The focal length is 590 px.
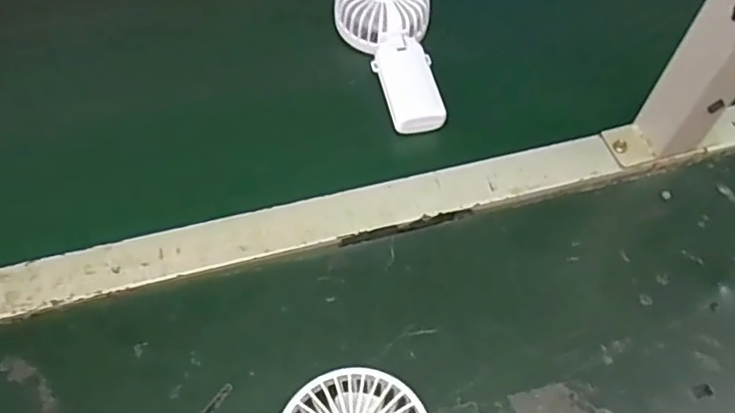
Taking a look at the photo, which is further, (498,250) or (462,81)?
(462,81)

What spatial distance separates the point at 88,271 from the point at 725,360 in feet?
1.48

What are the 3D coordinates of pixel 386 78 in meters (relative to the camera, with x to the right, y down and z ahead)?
(0.017, -0.112, 0.527)

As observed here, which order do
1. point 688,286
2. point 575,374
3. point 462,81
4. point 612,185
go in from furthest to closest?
1. point 462,81
2. point 612,185
3. point 688,286
4. point 575,374

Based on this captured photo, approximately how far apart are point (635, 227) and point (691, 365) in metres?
0.11

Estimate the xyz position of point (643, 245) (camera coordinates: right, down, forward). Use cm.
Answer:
(21.5, 3.0, 45.2)

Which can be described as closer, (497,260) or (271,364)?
(271,364)

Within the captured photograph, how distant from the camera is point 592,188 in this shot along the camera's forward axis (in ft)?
1.59

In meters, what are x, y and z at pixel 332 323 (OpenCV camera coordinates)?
(-0.024, 0.082, 0.413)

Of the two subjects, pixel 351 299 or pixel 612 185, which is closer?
pixel 351 299

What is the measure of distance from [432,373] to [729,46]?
0.29 metres

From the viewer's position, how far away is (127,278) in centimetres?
42.2

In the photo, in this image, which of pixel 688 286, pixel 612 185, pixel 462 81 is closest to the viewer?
pixel 688 286

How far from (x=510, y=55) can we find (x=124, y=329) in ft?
1.48

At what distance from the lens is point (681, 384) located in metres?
0.39

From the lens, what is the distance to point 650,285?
433mm

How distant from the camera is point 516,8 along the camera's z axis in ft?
2.13

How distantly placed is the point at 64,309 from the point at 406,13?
0.37 m

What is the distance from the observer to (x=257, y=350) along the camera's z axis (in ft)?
1.31

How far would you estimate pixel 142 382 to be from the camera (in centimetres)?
38.5

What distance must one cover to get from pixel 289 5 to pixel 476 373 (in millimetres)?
483

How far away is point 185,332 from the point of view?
0.41 meters

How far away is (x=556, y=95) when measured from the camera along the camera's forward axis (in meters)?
0.59
